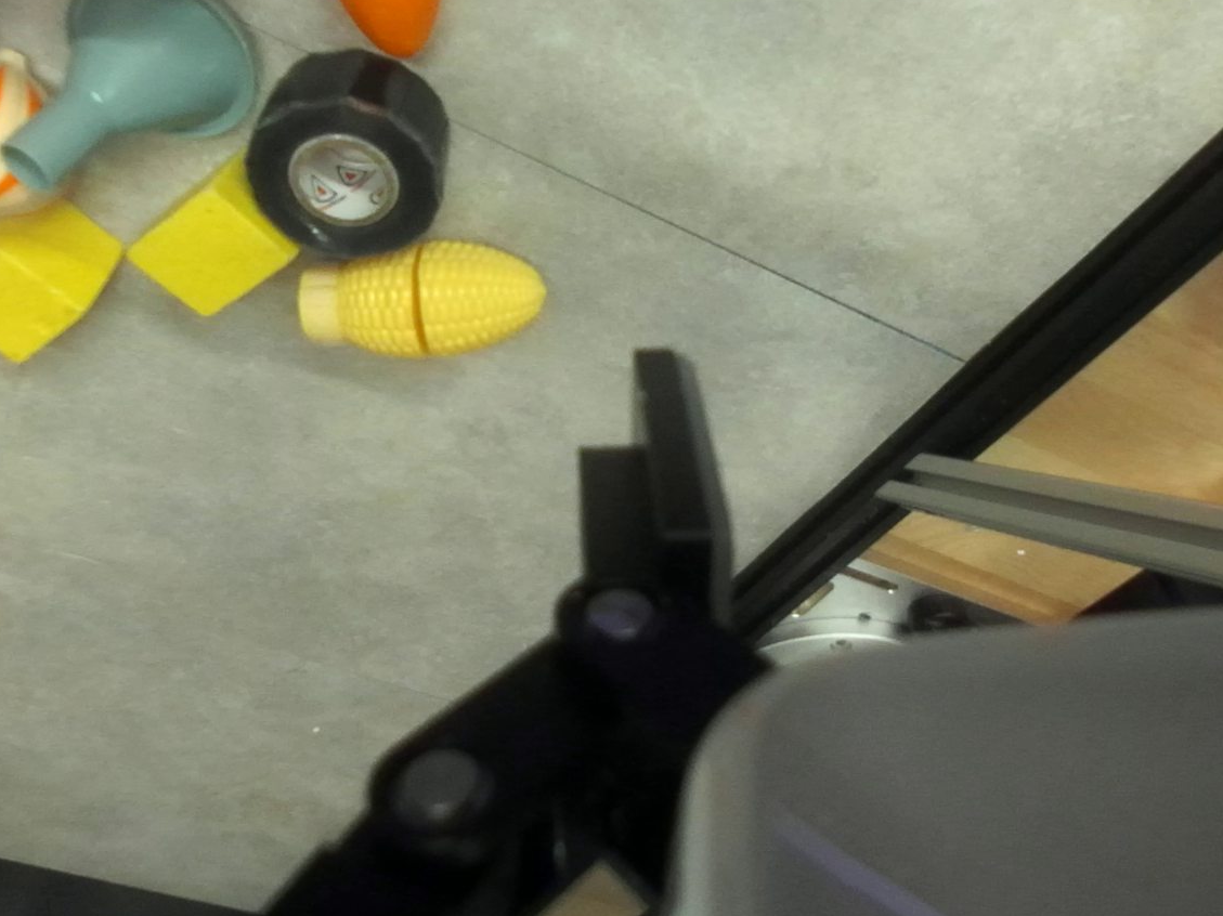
**how big is the toy corn lengthwise
In meters, please.**
Looks like 0.081 m.

**What's the actual width across the toy corn? In meters, please.**
That'd be about 0.037 m.

